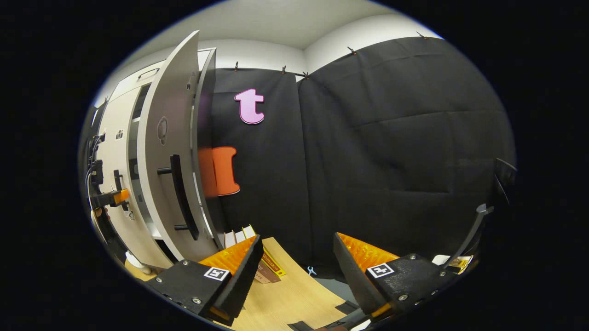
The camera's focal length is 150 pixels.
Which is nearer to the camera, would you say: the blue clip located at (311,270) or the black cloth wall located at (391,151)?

The nearer one is the black cloth wall.

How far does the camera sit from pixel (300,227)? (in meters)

The camera is 1.135 m from pixel (300,227).

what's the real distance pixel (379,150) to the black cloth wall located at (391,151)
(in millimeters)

They're about 68 mm apart.

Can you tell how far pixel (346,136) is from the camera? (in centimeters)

Estimated at 84.4 cm.

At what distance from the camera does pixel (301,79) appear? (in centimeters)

Roughly 116.8 cm from the viewpoint.

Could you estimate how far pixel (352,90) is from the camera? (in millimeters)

Looks like 737 mm.

